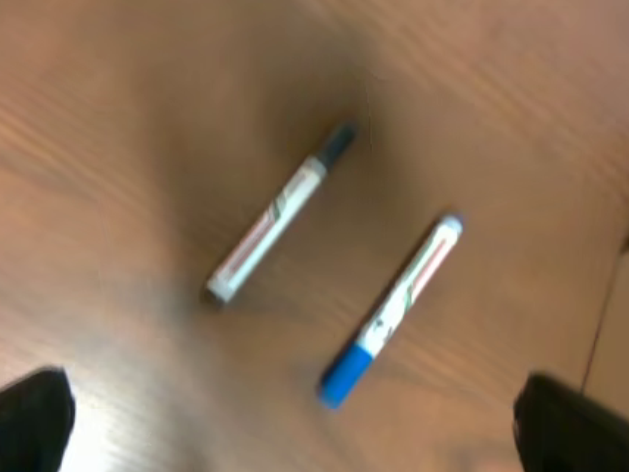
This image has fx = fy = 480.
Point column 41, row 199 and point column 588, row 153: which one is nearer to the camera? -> Point column 41, row 199 is closest.
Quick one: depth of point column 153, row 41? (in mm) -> Roughly 288 mm from the viewpoint.
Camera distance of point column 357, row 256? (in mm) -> About 299 mm.
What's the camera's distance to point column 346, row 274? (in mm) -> Approximately 295 mm.
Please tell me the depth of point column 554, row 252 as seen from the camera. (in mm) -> Approximately 340 mm.
